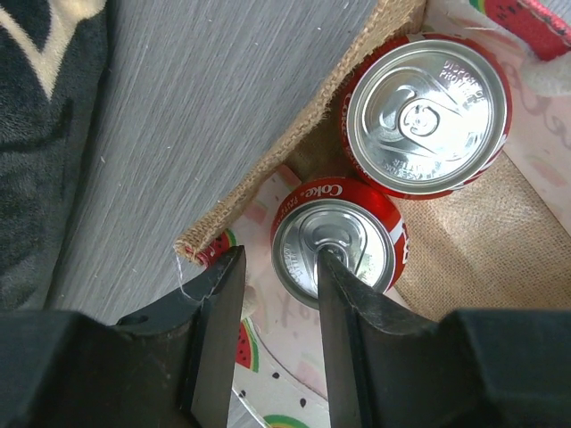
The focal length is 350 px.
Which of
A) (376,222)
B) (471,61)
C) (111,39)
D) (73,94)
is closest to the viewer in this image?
(471,61)

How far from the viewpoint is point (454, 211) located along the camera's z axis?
236mm

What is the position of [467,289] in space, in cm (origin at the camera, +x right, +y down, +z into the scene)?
(13.1, 5.3, 24.8)

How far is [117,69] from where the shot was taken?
289 mm

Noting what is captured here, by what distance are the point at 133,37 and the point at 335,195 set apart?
0.770 feet

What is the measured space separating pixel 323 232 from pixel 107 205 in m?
0.265

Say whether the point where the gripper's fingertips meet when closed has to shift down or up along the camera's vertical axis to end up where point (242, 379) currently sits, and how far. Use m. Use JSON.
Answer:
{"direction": "down", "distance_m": 0.059}

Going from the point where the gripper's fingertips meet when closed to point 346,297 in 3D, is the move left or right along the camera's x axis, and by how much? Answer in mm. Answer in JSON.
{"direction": "right", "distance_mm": 18}

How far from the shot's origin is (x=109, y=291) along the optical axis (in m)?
0.372

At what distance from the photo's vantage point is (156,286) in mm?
347

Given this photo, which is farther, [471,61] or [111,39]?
[111,39]

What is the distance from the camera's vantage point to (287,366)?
0.180 metres

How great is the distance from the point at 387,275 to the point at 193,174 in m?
0.200

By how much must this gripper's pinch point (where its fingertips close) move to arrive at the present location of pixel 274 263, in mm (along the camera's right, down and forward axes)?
(-3, 5, 14)

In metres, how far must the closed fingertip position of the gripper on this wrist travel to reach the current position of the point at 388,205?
0.051

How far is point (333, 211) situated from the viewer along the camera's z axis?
147 mm

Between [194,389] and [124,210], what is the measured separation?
0.299 meters

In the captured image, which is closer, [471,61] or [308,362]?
[471,61]

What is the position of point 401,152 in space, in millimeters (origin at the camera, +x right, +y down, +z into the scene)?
(43, -24, 129)

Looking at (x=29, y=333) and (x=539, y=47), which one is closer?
(x=29, y=333)

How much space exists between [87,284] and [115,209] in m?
0.108

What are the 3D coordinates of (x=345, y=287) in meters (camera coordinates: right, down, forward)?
(0.017, 0.021, 0.100)

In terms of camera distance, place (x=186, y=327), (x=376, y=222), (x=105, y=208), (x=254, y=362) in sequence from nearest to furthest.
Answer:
(x=186, y=327)
(x=376, y=222)
(x=254, y=362)
(x=105, y=208)

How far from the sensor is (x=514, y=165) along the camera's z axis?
0.217 m

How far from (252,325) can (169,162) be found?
0.181 m

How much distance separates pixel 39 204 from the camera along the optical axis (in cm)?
24.3

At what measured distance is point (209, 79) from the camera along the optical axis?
26.6 centimetres
